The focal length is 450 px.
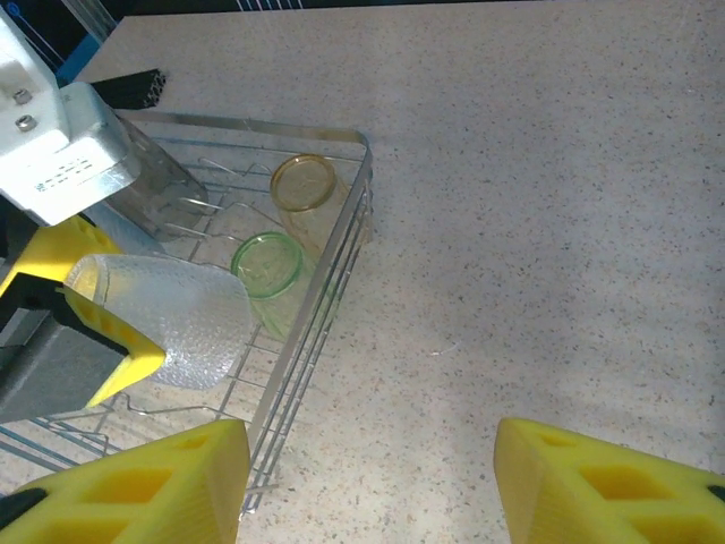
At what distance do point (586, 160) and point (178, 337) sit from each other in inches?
15.39

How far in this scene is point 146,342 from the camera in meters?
0.209

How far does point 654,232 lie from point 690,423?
0.156 metres

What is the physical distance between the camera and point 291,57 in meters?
0.611

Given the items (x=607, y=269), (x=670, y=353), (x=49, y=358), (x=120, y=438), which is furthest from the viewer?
(x=120, y=438)

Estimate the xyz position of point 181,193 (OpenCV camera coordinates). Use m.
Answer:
(-0.183, -0.084, 0.444)

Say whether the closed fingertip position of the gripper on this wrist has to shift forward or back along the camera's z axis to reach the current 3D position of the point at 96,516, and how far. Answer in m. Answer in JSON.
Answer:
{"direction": "back", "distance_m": 0.035}

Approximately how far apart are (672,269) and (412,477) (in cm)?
26.6

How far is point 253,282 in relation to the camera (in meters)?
0.325

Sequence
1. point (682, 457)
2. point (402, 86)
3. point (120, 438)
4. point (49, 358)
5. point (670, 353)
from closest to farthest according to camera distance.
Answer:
point (49, 358), point (682, 457), point (670, 353), point (120, 438), point (402, 86)

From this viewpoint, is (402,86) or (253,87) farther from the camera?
(253,87)

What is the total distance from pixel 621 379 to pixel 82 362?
1.127 ft

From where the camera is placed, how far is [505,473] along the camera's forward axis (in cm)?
8.7

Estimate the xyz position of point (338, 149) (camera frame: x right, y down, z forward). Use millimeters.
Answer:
(-30, -146, 508)

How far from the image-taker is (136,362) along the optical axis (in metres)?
0.196

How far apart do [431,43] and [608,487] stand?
58.3 centimetres

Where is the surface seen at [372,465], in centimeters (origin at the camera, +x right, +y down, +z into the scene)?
(0.6, 14.6, 34.3)

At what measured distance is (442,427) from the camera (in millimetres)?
344

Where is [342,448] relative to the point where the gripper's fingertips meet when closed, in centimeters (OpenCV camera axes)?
(-1.9, 10.3, 26.2)

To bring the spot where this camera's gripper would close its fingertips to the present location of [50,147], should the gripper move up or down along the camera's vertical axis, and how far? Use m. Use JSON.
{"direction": "up", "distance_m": 0.076}

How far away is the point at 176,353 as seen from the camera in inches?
8.90

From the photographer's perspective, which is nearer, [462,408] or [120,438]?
[462,408]

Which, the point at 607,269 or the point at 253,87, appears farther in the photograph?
the point at 253,87

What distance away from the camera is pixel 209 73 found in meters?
0.645

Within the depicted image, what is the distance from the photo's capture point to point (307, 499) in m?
0.343

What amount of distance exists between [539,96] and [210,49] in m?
0.495

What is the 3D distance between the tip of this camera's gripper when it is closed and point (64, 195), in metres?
0.138
